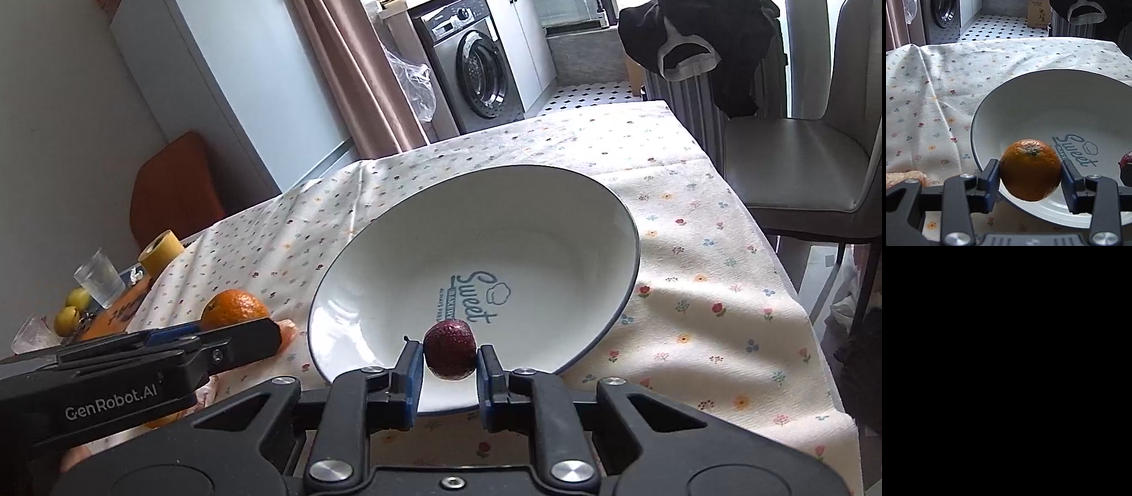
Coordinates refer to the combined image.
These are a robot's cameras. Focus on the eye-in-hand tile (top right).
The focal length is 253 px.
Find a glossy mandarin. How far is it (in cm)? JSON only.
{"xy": [1030, 169], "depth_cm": 13.4}
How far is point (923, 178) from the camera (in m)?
0.207
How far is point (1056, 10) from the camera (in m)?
1.133
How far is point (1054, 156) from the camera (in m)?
0.142
